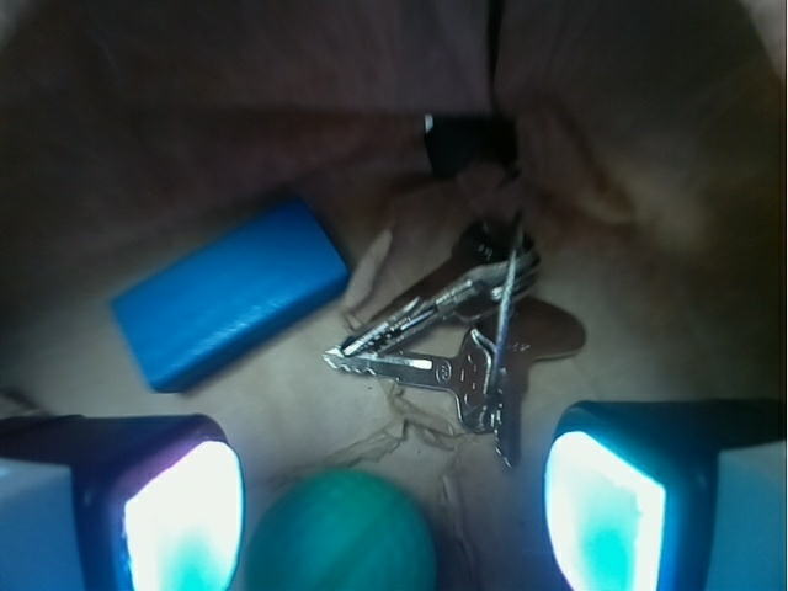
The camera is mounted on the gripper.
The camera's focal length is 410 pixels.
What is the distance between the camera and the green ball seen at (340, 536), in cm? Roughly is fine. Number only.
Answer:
8
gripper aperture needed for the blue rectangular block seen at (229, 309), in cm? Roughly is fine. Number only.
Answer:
3
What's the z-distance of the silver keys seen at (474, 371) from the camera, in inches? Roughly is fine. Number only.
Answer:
5
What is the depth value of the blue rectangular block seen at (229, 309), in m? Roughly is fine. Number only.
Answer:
0.11
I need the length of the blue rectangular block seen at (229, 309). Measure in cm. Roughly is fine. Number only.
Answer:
6
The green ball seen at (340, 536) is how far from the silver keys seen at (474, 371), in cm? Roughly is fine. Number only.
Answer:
6
